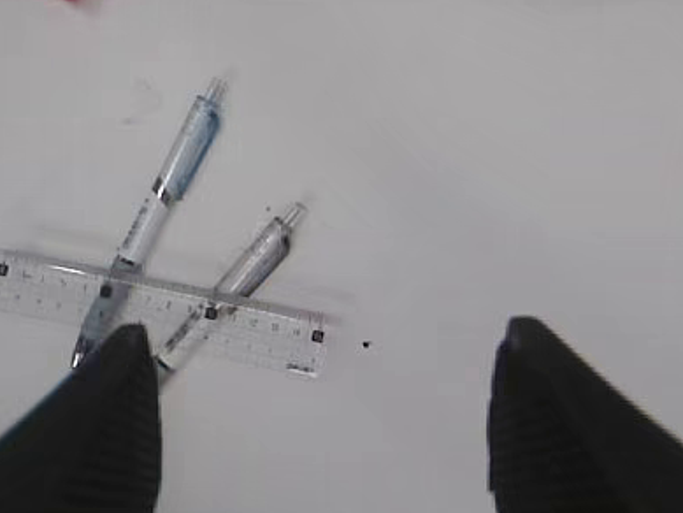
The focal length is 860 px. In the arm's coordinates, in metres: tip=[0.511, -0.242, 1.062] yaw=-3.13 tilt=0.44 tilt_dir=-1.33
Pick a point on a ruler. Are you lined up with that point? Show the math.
Ruler: at (273, 336)
Going straight down, the gripper lands at: (371, 223)
Offset right in the image ~ -0.046 m
Offset up in the image ~ -0.050 m
Image right, in the arm's axes = (cos(yaw), sin(yaw)) = (cos(-3.13), sin(-3.13)) = (-1.000, -0.012)
Image up, in the arm's axes = (-sin(yaw), cos(yaw)) = (0.012, -1.000)
Move = offset right * image right + offset up * image up = -0.046 * (-1.000, -0.012) + (-0.050) * (0.012, -1.000) = (0.045, 0.051) m
Target = tip + move = (0.511, -0.242) + (0.045, 0.051) = (0.556, -0.191) m
Length of the move = sqrt(0.045**2 + 0.051**2) = 0.068 m
Lined up (within 0.02 m)? 0.068 >= 0.02, so no
